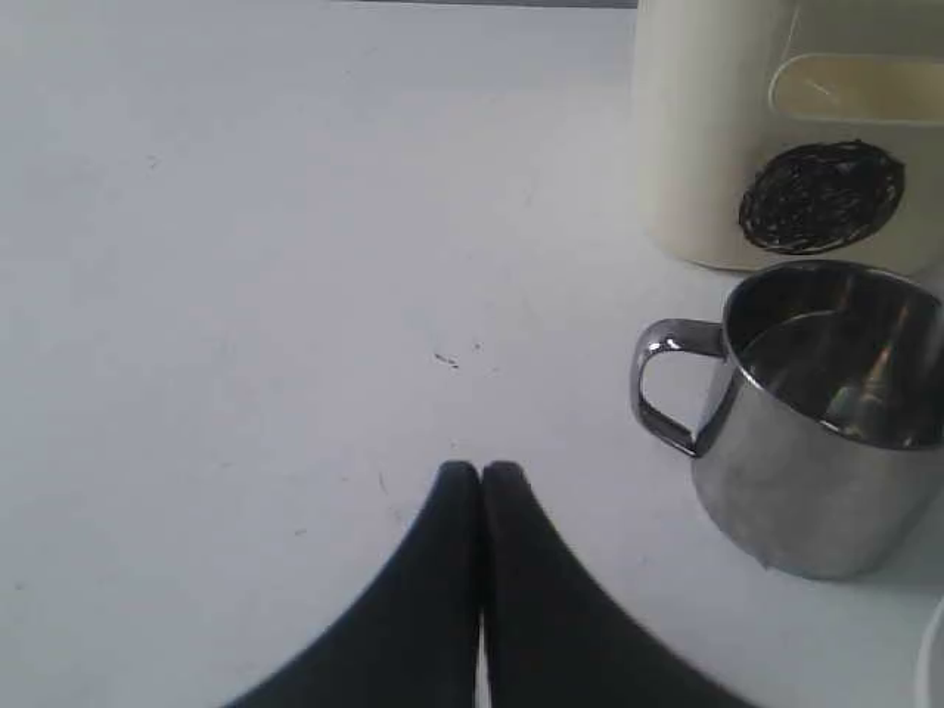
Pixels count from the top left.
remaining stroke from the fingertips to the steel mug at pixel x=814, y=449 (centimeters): 7.9
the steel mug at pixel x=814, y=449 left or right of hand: right
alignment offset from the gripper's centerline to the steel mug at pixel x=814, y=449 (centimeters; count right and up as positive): 9.5, -3.4
